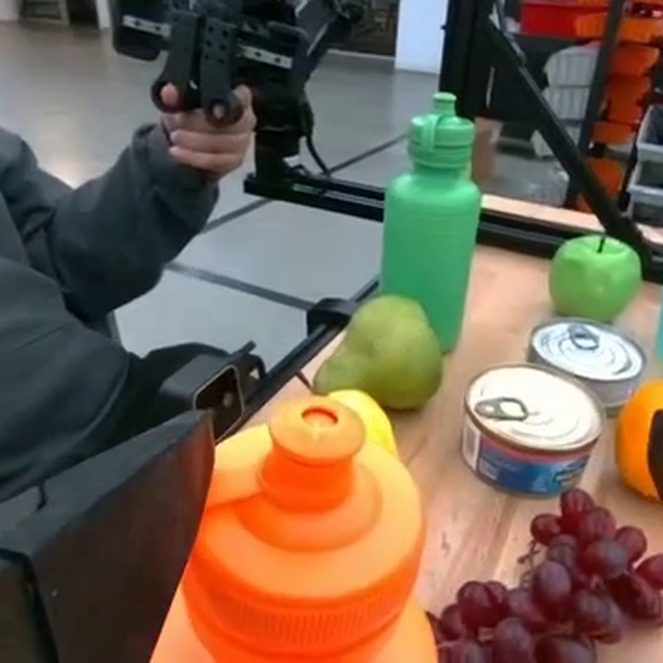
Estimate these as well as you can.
Input: Hit the grapes near [562, 590] from its left side, as seen in the image: would it move toward the picture's middle?
Output: no
Input: A helper must lay a rope straight from the camera to one object. Which requires the shortest rope, the grapes near [562, 590] or the orange bottle near [304, 555]?
Output: the orange bottle
Input: After trading the spots of the orange bottle near [304, 555] and the grapes near [562, 590], which way would the grapes near [562, 590] have moved in the picture, right or left?
Output: left
Input: If a ripple spread out evenly in all directions from the camera, which object would it pass second, the orange bottle near [304, 555] or the grapes near [562, 590]?
Output: the grapes
